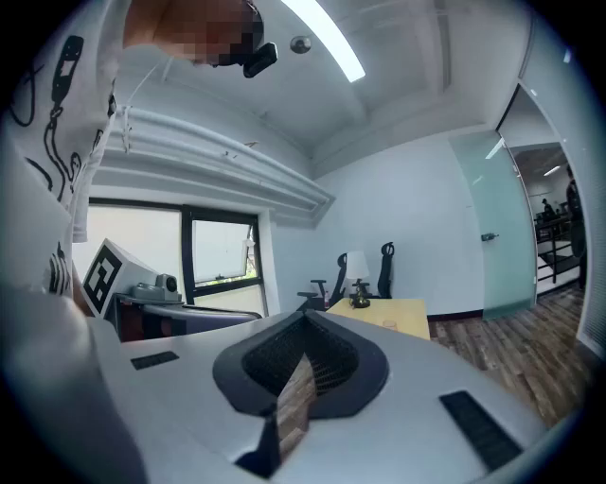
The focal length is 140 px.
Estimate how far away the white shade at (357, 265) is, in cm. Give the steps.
Actual size ≈ 17.9 cm
Endpoints: (357, 250), (357, 278)
Size in pixels = 278 - 250 = 28 px
Depth = focal length · actual size / size in pixels = 140 · 17.9 / 28 = 89.5 cm
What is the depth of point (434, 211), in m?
1.378
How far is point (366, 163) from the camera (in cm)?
192.8
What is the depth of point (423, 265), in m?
1.457
